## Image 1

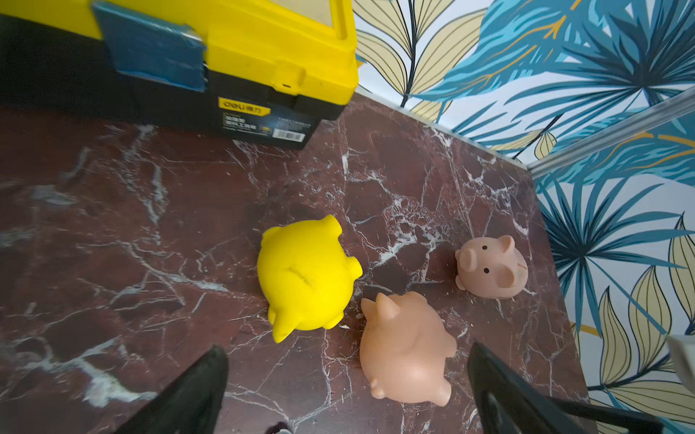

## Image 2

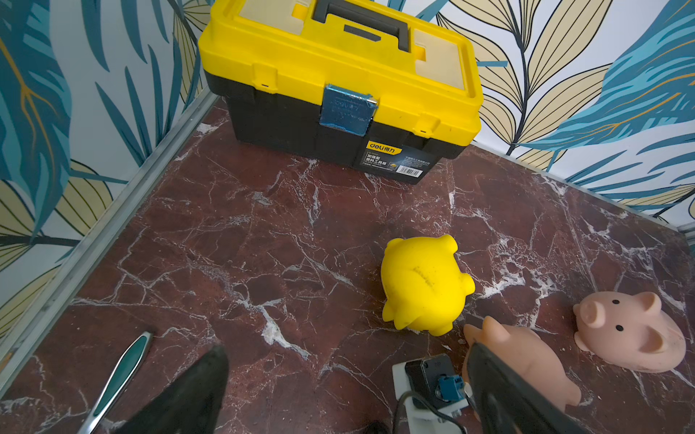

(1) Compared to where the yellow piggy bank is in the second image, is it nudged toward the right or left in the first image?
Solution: left
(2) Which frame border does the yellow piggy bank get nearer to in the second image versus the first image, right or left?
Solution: right
